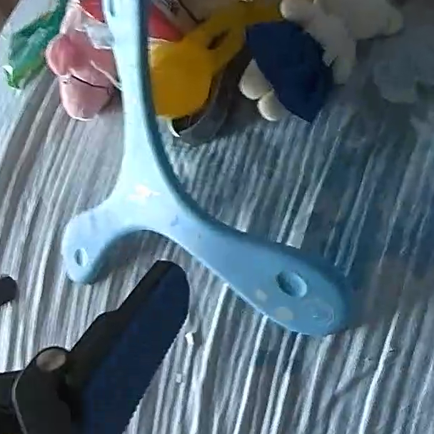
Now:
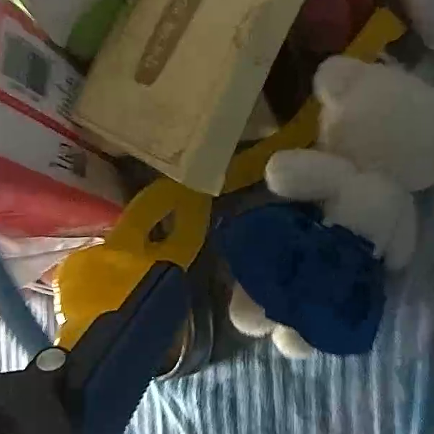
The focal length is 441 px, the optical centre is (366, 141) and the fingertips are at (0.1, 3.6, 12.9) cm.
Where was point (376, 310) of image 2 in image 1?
[321, 94]
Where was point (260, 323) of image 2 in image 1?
[256, 86]
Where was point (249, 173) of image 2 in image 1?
[273, 20]
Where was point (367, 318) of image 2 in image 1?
[315, 92]
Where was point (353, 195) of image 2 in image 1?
[320, 22]
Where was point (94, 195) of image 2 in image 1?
[179, 28]
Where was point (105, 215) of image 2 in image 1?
[181, 36]
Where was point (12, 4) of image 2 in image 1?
out of view
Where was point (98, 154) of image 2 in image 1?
[186, 10]
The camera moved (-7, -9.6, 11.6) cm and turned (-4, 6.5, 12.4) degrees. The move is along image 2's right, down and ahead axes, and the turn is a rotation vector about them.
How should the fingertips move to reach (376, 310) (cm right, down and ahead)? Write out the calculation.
Match in image 1: (321, 94)
Lens distortion: large, but it mostly cancels out here
Corrected for the turn = (321, 94) rotated by (4, -6.5, -12.4) degrees = (257, 78)
Disparity in y = 78 - 310 = -232 px
Pixels from centre = 78 - 141 = -63 px
Depth = (focal length * move down - pixels from centre * move ahead) / disparity = (441 * (-9.6) - (-63) * 11.6) / (-232) = (-4233.6 - (-730.8)) / (-232) = -3502.8 / (-232) = 15.1 cm
Right of the camera: about 0.3 cm
Down from the camera: about 6.1 cm
Offset = (right, down, depth) - fingertips = (0.3, 6.1, 15.1) - (0.1, 3.6, 12.9) = (0.2, 2.5, 2.2) cm
Is that point where the fingertips would close? no
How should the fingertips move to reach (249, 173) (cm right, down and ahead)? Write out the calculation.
Match in image 1: (273, 20)
Lens distortion: small
Corrected for the turn = (273, 20) rotated by (4, -6.5, -12.4) degrees = (188, 11)
Disparity in y = 11 - 173 = -162 px
Pixels from centre = 11 - 141 = -130 px
Depth = (focal length * move down - pixels from centre * move ahead) / disparity = (441 * (-9.6) - (-130) * 11.6) / (-162) = (-4233.6 - (-1508)) / (-162) = -2725.6 / (-162) = 16.8 cm
Right of the camera: about -4.6 cm
Down from the camera: about 1.3 cm
Offset = (right, down, depth) - fingertips = (-4.6, 1.3, 16.8) - (0.1, 3.6, 12.9) = (-4.7, -2.3, 3.9) cm
Is that point where the fingertips would close? no
